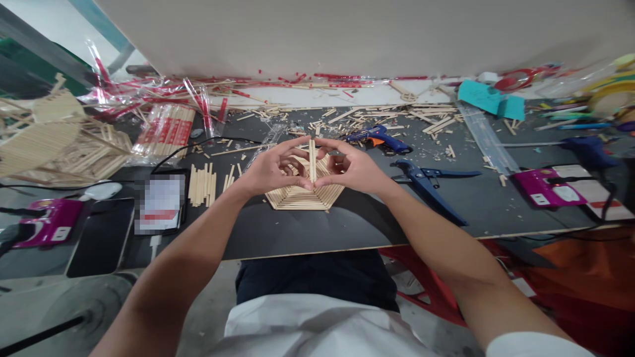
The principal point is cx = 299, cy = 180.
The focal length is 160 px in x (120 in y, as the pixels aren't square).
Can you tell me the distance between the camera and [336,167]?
0.277 meters

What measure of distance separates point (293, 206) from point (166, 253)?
19.9 centimetres

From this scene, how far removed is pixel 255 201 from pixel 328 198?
0.143 m

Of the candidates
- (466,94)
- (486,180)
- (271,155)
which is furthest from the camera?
(466,94)

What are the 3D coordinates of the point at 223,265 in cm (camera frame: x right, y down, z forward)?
(-41.3, 61.3, 85.7)

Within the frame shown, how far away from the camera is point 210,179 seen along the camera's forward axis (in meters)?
0.329

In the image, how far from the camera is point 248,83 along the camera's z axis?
451 millimetres

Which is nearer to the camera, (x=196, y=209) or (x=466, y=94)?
(x=196, y=209)

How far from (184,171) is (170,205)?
97mm

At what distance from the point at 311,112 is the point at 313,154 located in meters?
0.257

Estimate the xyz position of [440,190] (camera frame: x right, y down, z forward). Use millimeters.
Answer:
(284, 26, 319)

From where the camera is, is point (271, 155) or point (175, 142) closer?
point (271, 155)

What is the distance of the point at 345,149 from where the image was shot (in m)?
0.239

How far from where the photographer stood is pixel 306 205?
0.300 m

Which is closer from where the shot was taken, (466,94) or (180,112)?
(180,112)

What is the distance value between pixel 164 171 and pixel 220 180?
0.115 meters

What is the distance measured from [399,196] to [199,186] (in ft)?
1.181

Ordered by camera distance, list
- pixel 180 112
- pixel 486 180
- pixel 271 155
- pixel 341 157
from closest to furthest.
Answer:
pixel 271 155 < pixel 341 157 < pixel 486 180 < pixel 180 112

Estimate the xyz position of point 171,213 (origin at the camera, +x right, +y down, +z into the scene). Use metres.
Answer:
(-0.225, 0.077, 0.278)

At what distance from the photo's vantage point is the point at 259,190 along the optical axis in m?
0.238

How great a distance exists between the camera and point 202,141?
1.213ft

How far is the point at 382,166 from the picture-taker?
0.354m

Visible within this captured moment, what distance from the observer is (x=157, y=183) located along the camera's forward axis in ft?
1.037
